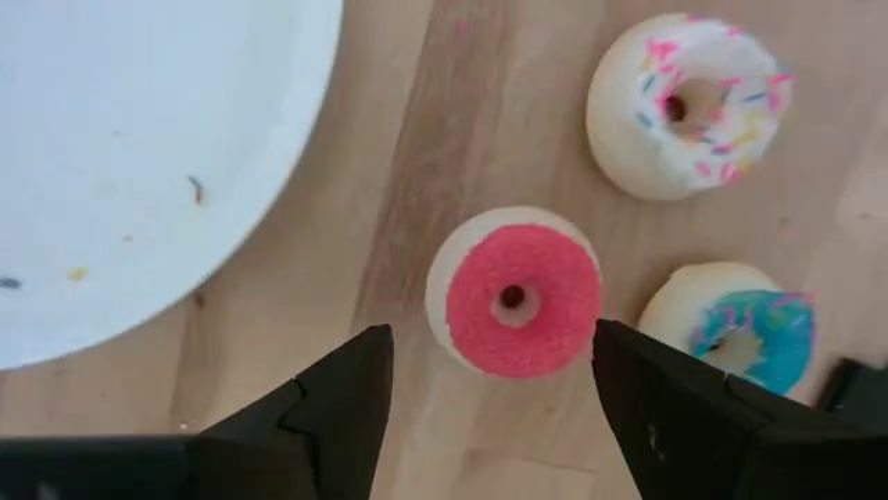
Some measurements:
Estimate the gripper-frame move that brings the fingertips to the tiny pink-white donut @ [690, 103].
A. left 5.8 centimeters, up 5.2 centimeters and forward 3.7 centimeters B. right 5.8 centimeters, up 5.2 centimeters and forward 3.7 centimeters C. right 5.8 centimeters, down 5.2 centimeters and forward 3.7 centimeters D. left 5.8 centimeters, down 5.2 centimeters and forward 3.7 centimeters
B
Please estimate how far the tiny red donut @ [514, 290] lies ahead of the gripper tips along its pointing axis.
1.8 centimeters
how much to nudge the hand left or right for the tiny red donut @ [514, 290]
Right 0.8 centimeters
